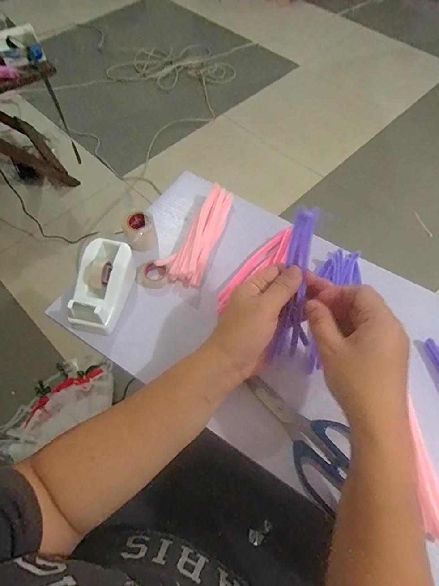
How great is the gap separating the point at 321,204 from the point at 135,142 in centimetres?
104.8

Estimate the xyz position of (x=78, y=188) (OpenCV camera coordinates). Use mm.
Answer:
(-550, -409, 1375)

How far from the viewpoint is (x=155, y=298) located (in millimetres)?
419

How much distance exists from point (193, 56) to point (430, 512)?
1979mm

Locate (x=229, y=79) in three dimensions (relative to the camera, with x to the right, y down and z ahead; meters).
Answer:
(0.051, -1.052, 1.737)

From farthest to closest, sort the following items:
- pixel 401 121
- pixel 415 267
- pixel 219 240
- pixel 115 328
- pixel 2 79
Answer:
pixel 401 121 → pixel 415 267 → pixel 2 79 → pixel 219 240 → pixel 115 328

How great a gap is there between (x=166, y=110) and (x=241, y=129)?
497mm

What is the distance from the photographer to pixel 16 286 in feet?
3.787

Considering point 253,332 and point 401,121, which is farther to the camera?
point 401,121

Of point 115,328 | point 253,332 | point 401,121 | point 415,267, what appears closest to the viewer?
point 253,332

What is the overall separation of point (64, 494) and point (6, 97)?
1.789 metres

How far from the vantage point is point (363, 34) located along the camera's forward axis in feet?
6.628

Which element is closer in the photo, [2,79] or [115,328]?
[115,328]

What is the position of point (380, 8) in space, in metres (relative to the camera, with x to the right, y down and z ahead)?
(0.913, -1.613, 2.000)

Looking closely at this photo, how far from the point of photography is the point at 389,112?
2.171 meters

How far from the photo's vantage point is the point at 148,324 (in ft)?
1.323

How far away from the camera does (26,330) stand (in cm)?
112.9

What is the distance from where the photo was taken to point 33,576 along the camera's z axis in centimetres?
22.8

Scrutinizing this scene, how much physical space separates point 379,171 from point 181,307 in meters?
1.347

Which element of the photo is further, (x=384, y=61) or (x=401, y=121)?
(x=384, y=61)

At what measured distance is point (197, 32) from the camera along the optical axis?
5.562ft

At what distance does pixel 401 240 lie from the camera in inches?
52.20

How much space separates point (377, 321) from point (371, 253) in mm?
1182
